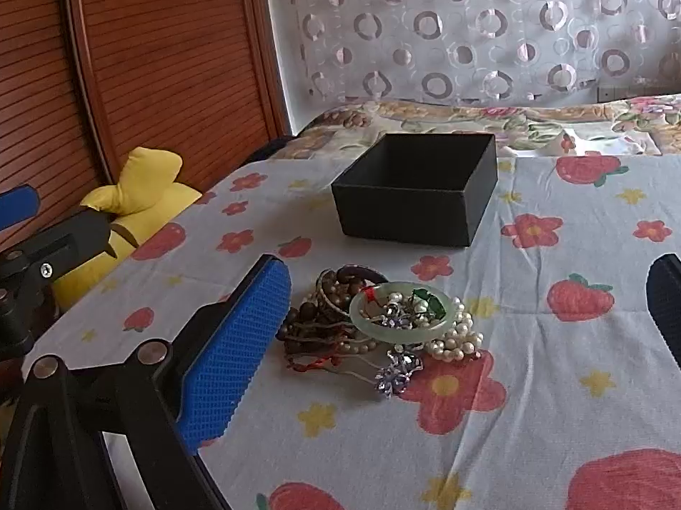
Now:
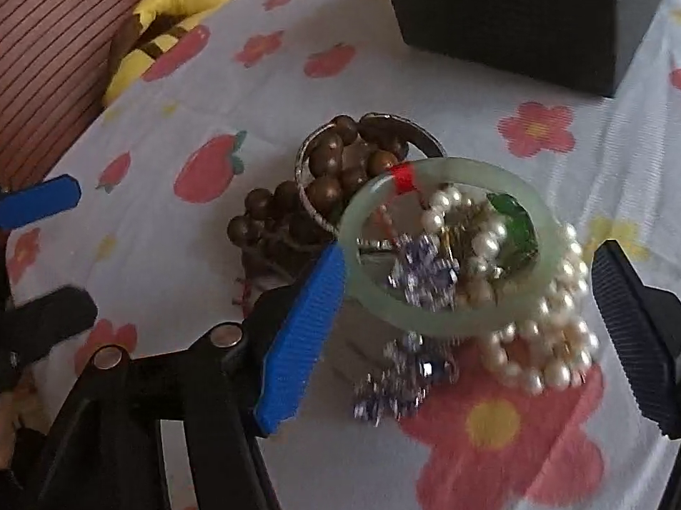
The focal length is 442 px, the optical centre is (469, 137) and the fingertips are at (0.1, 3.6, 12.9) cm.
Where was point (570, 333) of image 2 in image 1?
[469, 335]
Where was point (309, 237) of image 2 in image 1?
[331, 320]
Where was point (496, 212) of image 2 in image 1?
[421, 299]
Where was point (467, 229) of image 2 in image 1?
[410, 306]
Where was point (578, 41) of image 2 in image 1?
[446, 220]
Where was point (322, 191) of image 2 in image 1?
[333, 300]
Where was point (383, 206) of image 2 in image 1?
[367, 301]
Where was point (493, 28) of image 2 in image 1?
[399, 219]
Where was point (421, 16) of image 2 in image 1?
[354, 217]
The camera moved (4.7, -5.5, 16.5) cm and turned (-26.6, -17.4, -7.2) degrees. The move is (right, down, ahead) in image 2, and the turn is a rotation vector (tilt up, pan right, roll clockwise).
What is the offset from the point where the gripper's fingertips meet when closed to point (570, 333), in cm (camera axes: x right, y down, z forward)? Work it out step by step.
Match in image 1: (469, 335)
Lens distortion: significant, but it mostly cancels in the depth
With the camera's turn undone = (469, 335) rotated by (26.6, 17.4, 7.2) degrees = (592, 127)
Shift in y = 127 - 333 = -206 px
Pixels from centre = 127 - 137 = -10 px
Depth = (focal length · move down - pixels from centre · move ahead) / shift = (442 · (-5.5) - (-10) · 16.5) / (-206) = (-2431 - (-165)) / (-206) = -2266 / (-206) = 11.0 cm
Right of the camera ≈ 2.8 cm
Down from the camera ≈ 5.4 cm
From the fingertips = (right, down, depth) - fingertips = (2.8, 5.4, 11.0) - (0.1, 3.6, 12.9) = (2.7, 1.8, -1.9) cm
Between the fingers? maybe
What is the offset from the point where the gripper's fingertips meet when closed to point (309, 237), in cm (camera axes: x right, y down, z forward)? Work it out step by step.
Match in image 1: (331, 320)
Lens distortion: too large to triangulate
Estimated depth ≈ 15.0 cm
Right of the camera ≈ -5.8 cm
Down from the camera ≈ 3.7 cm
From the fingertips = (right, down, depth) - fingertips = (-5.8, 3.7, 15.0) - (0.1, 3.6, 12.9) = (-5.9, 0.1, 2.1) cm
Between the fingers? no
